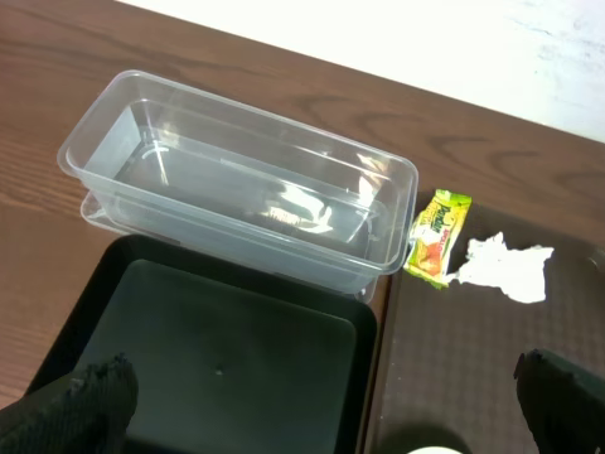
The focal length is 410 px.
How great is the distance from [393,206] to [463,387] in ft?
0.664

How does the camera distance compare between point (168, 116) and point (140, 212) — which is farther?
point (168, 116)

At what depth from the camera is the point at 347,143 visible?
427 millimetres

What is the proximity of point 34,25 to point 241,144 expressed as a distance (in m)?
0.353

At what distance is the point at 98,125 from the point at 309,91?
0.292 meters

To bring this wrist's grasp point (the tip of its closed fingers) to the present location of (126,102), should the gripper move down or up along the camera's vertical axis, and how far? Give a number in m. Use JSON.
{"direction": "up", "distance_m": 0.161}

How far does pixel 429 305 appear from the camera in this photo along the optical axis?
45.4cm

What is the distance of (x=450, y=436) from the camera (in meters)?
0.391

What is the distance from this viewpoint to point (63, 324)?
0.357 m

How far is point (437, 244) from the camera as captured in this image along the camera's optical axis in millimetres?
476

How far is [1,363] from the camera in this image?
1.221 feet

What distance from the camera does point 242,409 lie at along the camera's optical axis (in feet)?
1.238

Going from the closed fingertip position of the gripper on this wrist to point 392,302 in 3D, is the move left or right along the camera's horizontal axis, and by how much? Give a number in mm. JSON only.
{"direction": "right", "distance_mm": 95}

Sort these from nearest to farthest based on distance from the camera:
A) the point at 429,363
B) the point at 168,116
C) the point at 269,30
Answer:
the point at 429,363 → the point at 168,116 → the point at 269,30

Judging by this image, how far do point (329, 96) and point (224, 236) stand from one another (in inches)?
11.85

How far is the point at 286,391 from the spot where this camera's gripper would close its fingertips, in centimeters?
32.0

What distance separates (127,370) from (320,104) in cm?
52.7

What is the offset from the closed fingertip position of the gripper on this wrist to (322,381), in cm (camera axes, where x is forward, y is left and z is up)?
(30.4, -1.5, -11.7)

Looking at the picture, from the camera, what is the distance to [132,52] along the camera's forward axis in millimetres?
570

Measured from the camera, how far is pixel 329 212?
490 mm

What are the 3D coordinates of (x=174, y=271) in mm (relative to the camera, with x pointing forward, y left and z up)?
(429, 131, -46)

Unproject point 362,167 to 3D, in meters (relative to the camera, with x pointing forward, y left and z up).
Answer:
(0.444, -0.066, 0.065)

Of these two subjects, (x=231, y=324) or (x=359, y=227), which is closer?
(x=231, y=324)

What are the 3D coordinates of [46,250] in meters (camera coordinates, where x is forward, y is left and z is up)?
(0.426, 0.259, -0.024)

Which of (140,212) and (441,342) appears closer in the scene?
(140,212)

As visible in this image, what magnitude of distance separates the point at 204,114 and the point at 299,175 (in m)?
0.126

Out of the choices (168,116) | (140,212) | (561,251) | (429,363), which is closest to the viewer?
(140,212)
